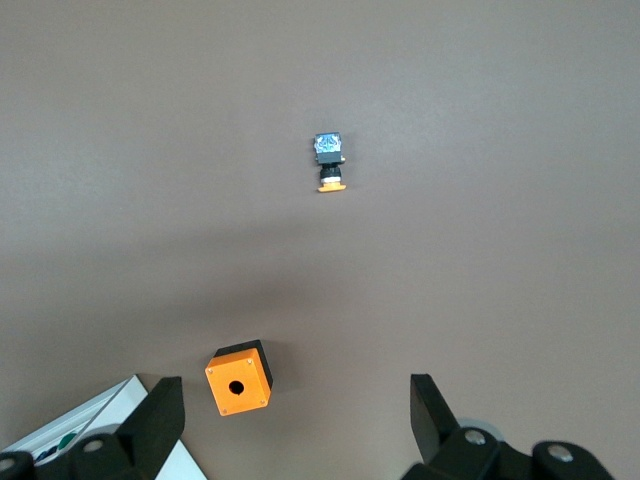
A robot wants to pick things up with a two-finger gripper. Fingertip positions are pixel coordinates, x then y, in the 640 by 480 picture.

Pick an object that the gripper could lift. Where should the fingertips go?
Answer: [[311, 165], [349, 160]]

